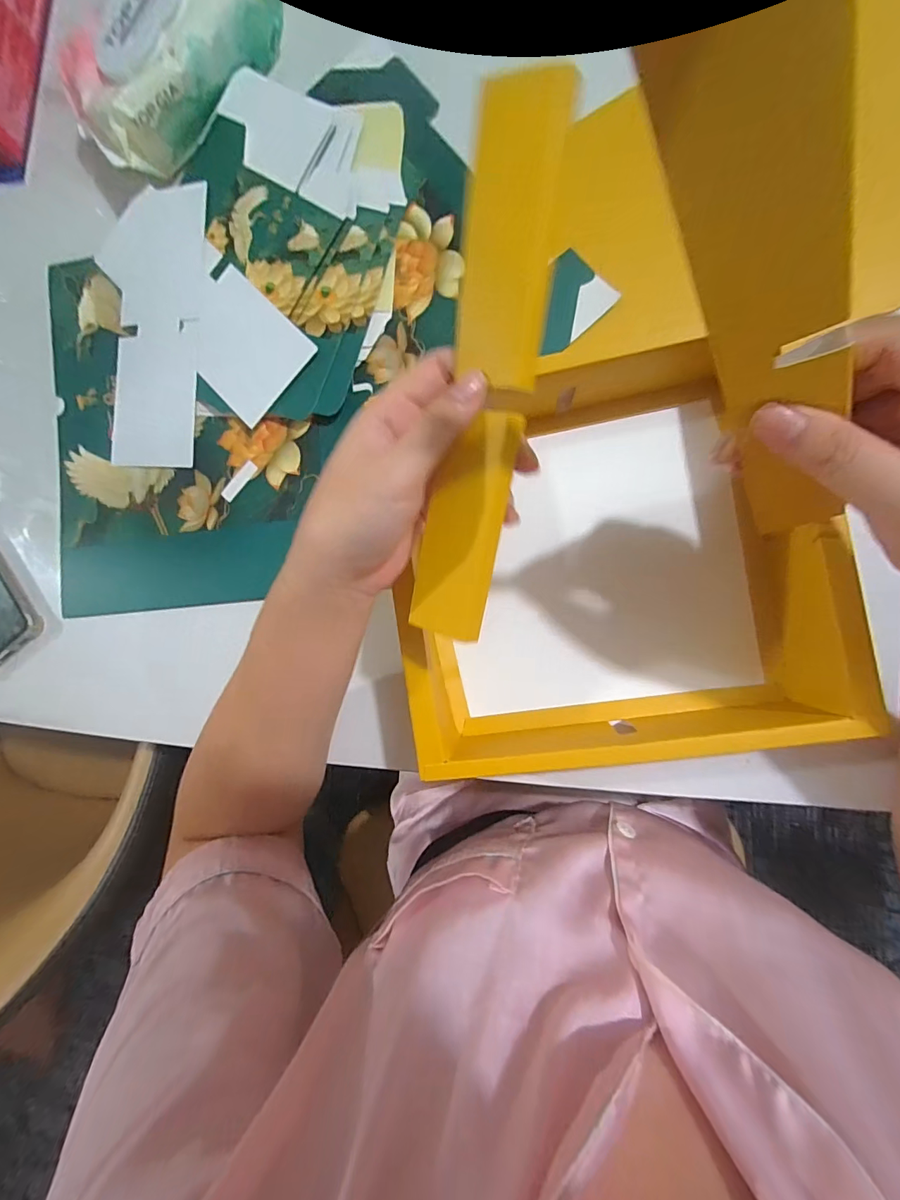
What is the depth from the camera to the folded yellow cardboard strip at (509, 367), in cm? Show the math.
Opposite edges: (534, 65), (447, 636)
Actual size across the view ≈ 26.0 cm
Size in the image = √((534 - 447)² + (636 - 65)²) = 578 px
Focal length ≈ 450 px
Depth = focal length × actual size / size in the image = 450 × 26.0 / 578 = 20.2 cm
